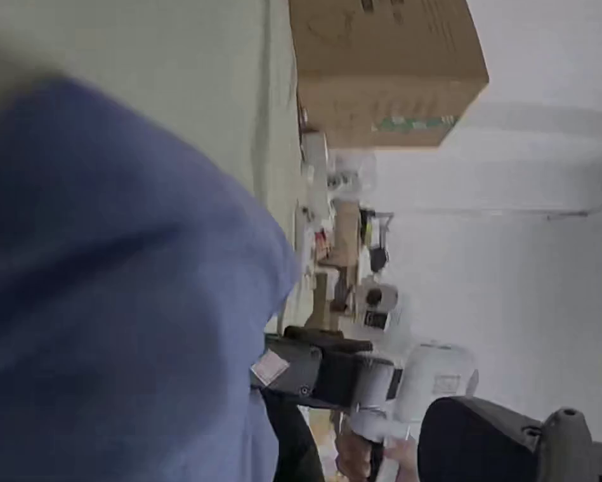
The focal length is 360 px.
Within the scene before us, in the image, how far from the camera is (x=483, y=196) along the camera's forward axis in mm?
2762

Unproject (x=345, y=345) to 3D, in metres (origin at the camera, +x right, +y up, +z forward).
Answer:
(0.034, -0.074, 0.254)

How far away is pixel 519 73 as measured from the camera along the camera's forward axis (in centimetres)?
164.7

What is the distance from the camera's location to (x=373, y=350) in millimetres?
265

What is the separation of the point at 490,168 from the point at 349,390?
9.751 feet

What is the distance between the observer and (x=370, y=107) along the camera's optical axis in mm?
962

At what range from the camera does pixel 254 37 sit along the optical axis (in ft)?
1.040

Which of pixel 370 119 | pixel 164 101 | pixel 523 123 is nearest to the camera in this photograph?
pixel 164 101

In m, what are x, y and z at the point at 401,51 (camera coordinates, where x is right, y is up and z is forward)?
(0.267, 0.457, 0.802)

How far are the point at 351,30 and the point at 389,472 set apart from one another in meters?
0.904

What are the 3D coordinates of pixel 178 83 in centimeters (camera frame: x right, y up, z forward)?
(-5.2, 7.1, 14.4)

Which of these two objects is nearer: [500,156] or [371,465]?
[371,465]

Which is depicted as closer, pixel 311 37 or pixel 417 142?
pixel 311 37

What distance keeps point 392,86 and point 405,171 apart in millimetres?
2071

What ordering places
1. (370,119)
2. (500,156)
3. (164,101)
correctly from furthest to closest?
(500,156) → (370,119) → (164,101)

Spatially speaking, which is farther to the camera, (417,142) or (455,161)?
(455,161)

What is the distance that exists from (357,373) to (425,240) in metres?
2.979

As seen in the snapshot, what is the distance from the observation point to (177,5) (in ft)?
0.454

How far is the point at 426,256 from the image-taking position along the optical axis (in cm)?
301.1

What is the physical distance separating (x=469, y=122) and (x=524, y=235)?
4.390 feet

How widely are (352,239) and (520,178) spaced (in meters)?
1.771

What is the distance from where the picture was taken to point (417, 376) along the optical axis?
0.267 m

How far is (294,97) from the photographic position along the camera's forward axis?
72.0 centimetres
